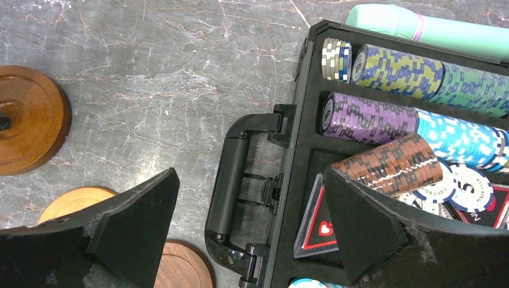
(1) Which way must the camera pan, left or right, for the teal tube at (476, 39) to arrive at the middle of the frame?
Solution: right
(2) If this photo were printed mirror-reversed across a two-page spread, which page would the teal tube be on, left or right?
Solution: left
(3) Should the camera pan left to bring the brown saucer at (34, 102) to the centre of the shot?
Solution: yes
